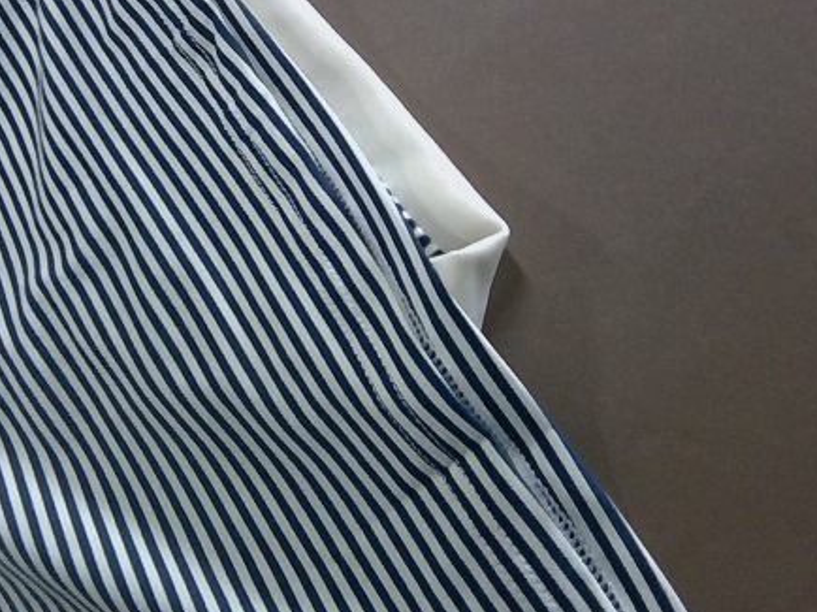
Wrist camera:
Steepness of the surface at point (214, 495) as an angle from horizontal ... 7°
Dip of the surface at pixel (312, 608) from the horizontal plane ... 29°
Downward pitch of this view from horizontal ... 74°
